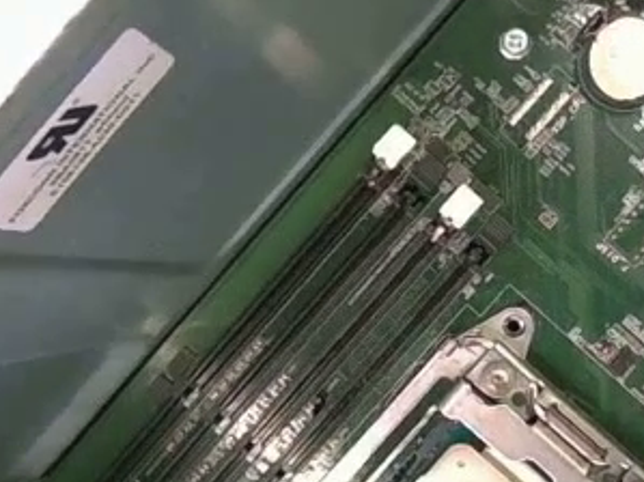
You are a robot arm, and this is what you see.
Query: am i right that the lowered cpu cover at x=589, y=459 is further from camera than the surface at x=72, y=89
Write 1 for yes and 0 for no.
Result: 1
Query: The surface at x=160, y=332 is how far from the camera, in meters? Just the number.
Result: 0.216
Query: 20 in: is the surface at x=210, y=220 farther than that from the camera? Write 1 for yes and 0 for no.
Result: 0
